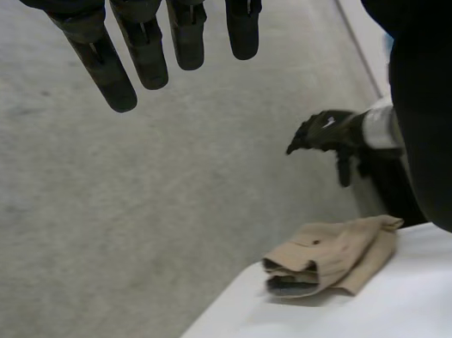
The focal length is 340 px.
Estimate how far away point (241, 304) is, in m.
0.75
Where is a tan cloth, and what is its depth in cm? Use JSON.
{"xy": [334, 256], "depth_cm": 57.9}
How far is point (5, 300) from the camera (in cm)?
54.1
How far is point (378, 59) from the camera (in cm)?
226.9
